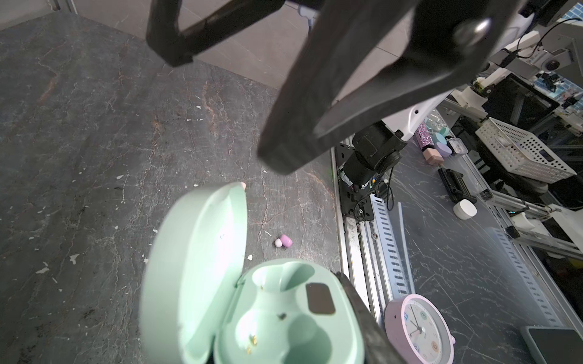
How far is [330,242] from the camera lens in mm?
362

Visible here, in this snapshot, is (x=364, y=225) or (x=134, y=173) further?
(x=364, y=225)

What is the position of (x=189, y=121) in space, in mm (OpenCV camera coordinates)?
(-210, -97, 418)

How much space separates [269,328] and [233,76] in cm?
60.6

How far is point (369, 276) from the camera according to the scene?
0.347 metres

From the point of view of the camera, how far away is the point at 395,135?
342mm

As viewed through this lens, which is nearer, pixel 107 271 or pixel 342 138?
pixel 342 138

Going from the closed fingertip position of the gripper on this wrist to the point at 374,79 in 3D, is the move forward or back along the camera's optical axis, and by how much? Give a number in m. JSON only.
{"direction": "back", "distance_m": 0.028}

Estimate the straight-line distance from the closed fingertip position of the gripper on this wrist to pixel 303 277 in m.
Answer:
0.022

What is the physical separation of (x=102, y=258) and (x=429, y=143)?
80.7cm

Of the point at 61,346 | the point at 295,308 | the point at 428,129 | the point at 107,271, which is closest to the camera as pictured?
the point at 295,308

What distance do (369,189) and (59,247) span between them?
500mm

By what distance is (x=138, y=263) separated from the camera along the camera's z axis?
0.254m

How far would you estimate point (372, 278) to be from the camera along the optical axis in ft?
1.139

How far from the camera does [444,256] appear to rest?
16.94 inches

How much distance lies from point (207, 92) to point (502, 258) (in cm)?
80.1

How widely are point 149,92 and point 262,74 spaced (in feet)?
1.053

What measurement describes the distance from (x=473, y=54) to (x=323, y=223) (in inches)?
13.54

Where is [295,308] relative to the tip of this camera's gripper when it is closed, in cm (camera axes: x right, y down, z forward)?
(0.2, -1.1, -3.0)

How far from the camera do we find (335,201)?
0.423m

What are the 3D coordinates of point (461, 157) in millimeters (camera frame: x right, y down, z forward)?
(613, -49, 734)

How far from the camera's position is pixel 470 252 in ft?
1.520

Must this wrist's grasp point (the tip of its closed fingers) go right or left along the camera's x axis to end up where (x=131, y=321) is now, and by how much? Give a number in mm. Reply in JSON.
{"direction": "left", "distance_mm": 174}

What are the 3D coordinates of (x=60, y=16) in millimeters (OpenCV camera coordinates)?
(-540, -340, 475)

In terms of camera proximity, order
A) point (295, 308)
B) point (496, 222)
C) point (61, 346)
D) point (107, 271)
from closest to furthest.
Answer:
point (295, 308), point (61, 346), point (107, 271), point (496, 222)

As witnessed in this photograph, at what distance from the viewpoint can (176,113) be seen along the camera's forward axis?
0.420m

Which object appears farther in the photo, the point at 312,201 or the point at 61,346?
the point at 312,201
